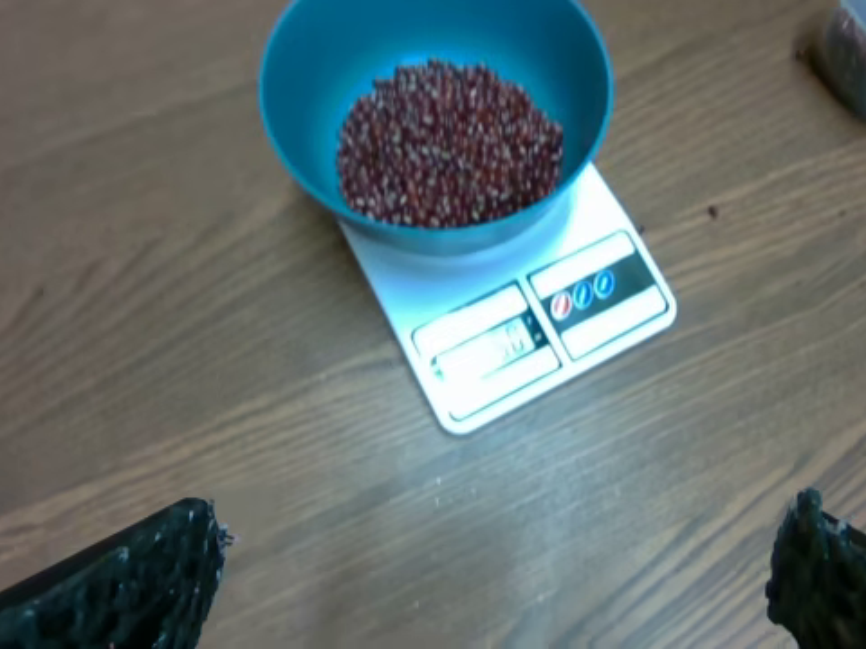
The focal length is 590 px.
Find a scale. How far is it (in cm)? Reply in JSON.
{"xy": [515, 314], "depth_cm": 32.9}
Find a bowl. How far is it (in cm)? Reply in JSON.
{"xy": [343, 42], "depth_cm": 31.6}
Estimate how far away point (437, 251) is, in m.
0.286
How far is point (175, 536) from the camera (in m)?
0.084
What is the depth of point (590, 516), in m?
0.317
